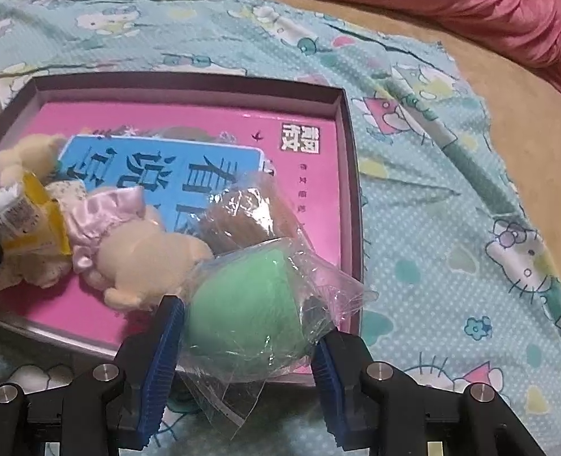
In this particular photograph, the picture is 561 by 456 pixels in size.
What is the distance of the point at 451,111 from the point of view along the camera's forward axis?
0.354m

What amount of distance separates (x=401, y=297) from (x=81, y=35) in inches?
17.87

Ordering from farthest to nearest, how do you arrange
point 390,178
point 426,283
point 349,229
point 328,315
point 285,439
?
point 390,178, point 426,283, point 349,229, point 285,439, point 328,315

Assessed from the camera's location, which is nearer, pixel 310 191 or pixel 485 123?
pixel 310 191

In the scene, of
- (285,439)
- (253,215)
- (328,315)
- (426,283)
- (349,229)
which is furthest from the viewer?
(426,283)

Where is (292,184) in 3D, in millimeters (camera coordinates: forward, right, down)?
(247, 9, -31)

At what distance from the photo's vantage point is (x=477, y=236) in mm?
266

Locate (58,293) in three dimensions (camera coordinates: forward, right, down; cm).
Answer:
(18.5, -13.8, 4.3)

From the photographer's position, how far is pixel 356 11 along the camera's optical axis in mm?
469

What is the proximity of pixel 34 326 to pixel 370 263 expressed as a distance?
227 millimetres

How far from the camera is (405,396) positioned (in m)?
0.070

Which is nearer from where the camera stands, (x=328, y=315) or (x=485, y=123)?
(x=328, y=315)

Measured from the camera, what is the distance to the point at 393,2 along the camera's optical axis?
0.470m

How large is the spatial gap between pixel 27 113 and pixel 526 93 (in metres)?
0.732

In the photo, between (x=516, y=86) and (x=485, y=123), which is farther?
(x=516, y=86)

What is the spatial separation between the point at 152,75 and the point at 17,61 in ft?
0.754

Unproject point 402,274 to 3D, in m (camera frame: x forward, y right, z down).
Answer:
(0.243, 0.090, 0.034)

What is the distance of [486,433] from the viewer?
55mm

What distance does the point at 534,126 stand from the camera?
0.416 metres

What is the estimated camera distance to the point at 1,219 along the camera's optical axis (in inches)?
5.34

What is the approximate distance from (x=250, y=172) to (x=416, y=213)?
13.8cm

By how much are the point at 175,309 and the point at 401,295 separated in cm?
17.8

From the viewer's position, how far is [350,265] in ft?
0.650
